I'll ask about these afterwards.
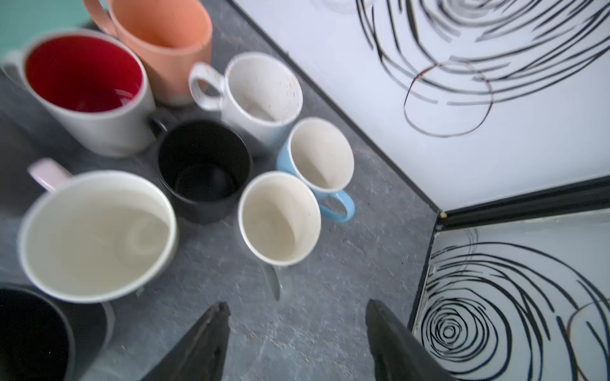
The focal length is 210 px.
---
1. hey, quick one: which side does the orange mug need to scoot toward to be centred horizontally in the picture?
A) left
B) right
B
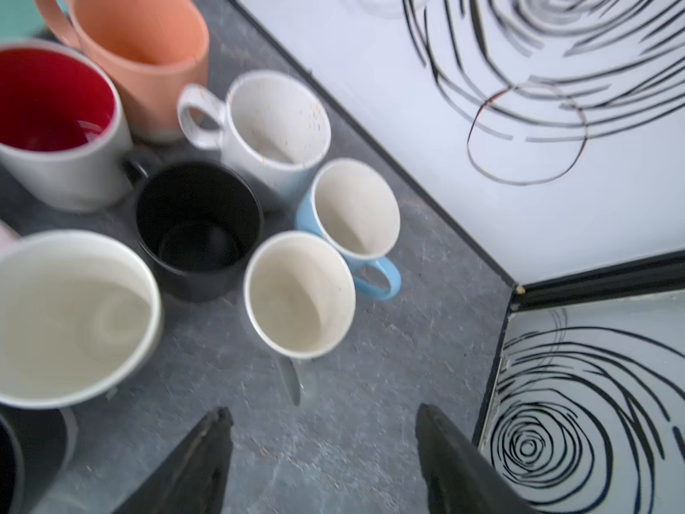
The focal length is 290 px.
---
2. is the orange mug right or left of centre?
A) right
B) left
B
